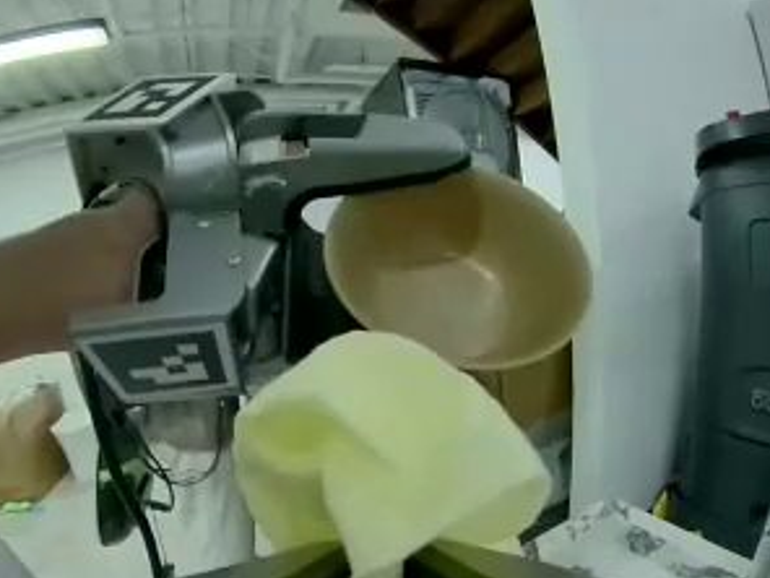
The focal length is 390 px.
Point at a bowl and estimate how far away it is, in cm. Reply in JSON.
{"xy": [459, 266], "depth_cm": 21.1}
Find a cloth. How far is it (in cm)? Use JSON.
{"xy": [381, 446], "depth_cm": 9.7}
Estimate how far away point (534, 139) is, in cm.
236.7
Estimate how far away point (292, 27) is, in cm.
185.9
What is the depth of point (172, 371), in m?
0.134
